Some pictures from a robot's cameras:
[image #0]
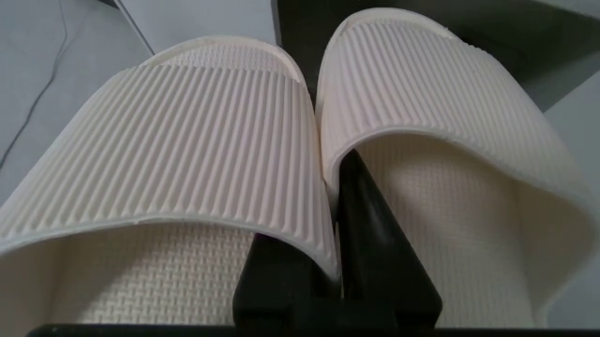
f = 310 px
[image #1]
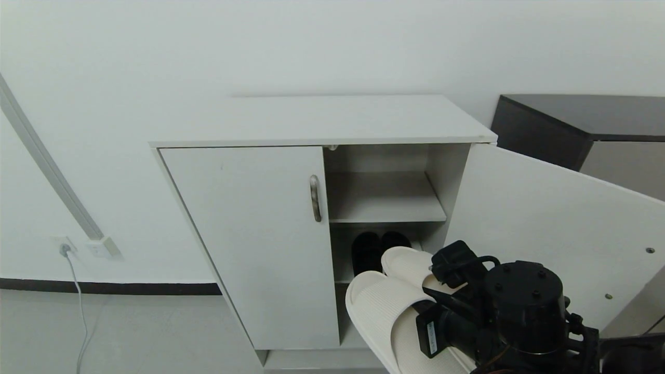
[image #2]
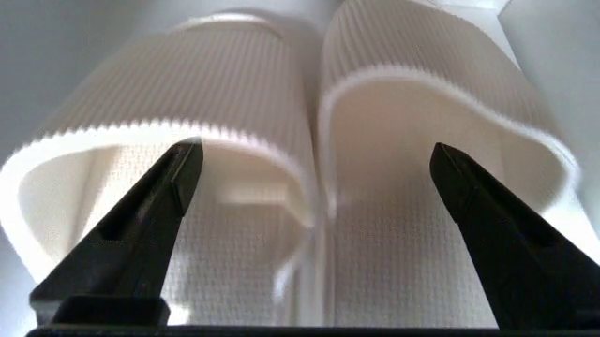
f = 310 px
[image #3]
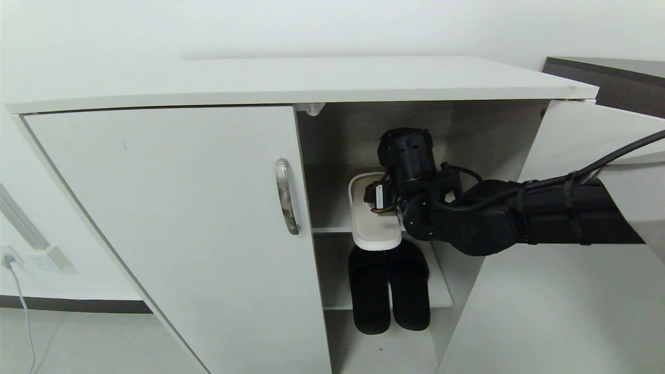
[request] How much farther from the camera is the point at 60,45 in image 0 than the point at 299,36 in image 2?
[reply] 948 millimetres
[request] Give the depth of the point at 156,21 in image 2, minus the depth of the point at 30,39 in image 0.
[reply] -982 millimetres
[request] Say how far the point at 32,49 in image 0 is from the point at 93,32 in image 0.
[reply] 244 millimetres
